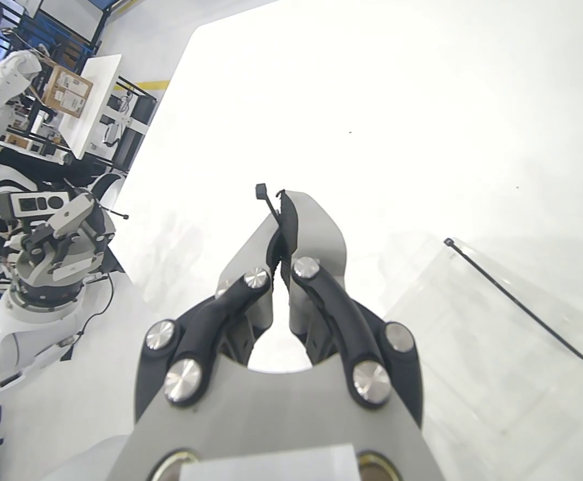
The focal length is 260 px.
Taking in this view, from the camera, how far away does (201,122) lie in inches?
17.64

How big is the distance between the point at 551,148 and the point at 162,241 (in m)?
0.512

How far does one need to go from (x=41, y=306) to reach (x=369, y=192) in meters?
0.415

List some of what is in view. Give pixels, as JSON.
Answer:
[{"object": "spare tie", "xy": [533, 315]}, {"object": "clear sheet", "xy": [478, 385]}]

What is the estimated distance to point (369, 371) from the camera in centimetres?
6.3

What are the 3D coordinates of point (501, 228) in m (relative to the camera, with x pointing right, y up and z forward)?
(0.158, 0.011, 0.187)

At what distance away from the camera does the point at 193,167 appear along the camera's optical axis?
1.424 ft

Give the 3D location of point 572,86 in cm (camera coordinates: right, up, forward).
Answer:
(20.7, 11.4, 17.1)

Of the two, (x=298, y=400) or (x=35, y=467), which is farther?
(x=35, y=467)

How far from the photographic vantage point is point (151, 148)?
1.806 feet

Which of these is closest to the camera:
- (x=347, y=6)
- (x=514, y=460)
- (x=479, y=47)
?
(x=514, y=460)

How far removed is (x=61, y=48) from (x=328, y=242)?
5299 millimetres

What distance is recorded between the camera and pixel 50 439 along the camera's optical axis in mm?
2262

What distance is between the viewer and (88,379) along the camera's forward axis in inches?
81.24

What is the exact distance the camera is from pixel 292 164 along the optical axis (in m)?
0.307

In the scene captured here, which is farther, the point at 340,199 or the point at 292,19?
the point at 292,19

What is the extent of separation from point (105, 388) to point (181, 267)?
217.5cm

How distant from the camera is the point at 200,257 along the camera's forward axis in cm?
37.9
